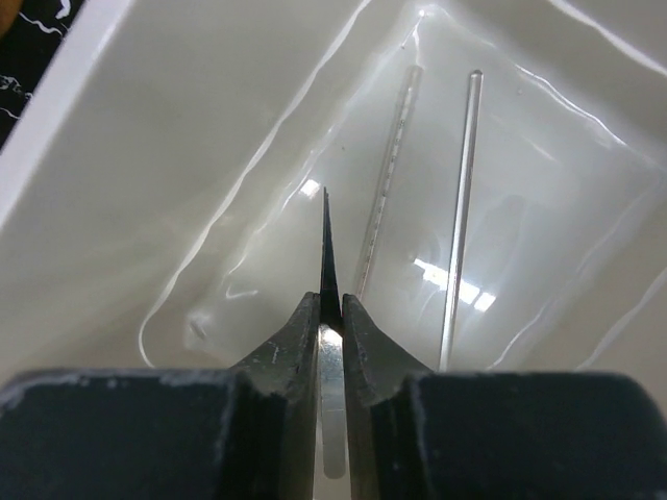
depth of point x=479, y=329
22.7 centimetres

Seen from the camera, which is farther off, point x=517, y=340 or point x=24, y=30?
Point x=24, y=30

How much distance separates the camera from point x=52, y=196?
11.5 centimetres

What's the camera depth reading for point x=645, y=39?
16.9 centimetres

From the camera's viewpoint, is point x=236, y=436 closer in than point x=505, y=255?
Yep

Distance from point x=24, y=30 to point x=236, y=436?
33.6 centimetres

